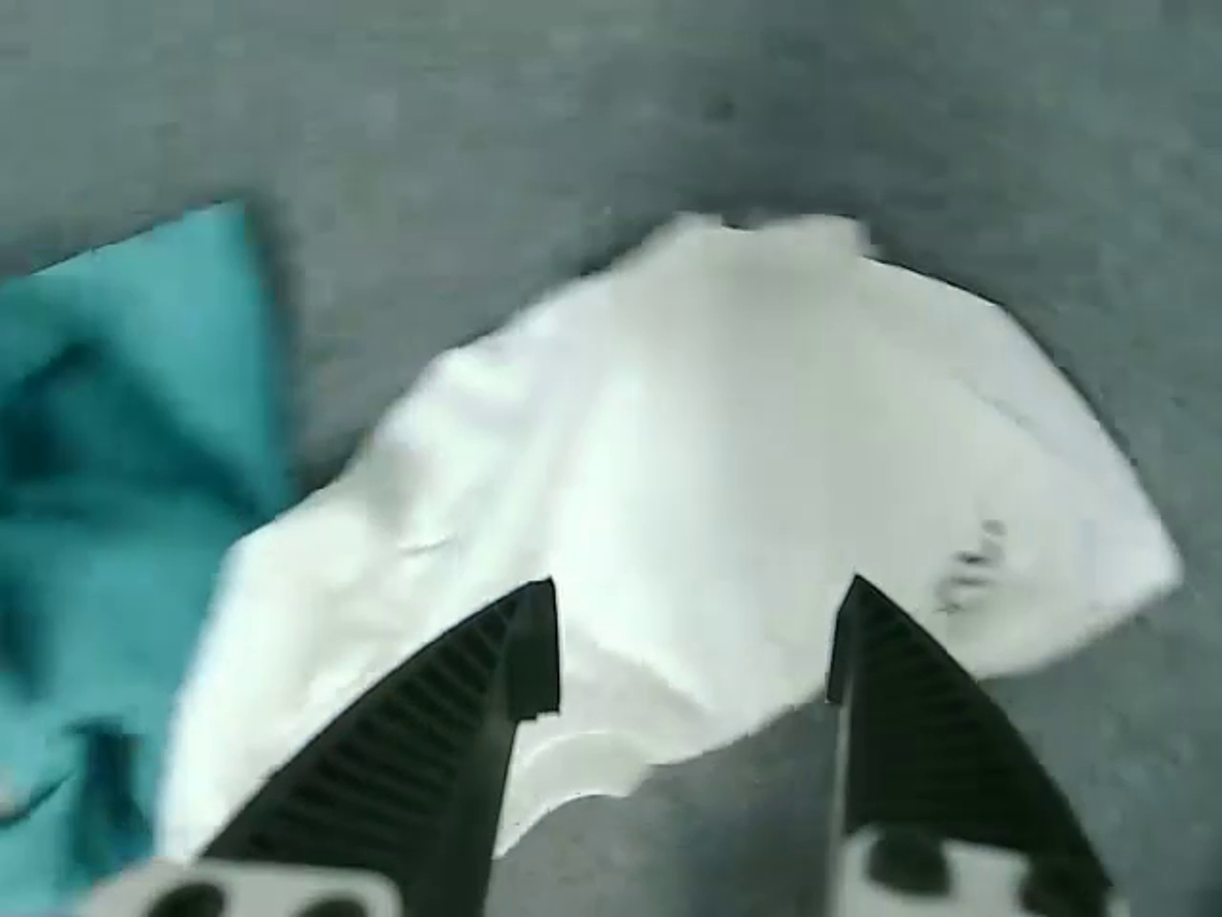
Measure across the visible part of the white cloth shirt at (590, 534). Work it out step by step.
Physical size ≈ 25.0 cm
Opposite edges: (191, 674), (1056, 373)
Apparent size = √((1056 - 191)² + (674 - 373)²) = 916 px
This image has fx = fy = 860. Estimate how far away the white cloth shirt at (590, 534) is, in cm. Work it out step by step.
Depth = focal length · physical size / apparent size = 860 · 25.0 / 916 = 23.5 cm
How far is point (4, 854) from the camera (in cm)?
20.3
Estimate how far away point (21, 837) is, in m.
0.203
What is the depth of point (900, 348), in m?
0.248
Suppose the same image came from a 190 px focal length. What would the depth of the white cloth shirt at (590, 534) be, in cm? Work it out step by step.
Depth = focal length · physical size / apparent size = 190 · 25.0 / 916 = 5.2 cm
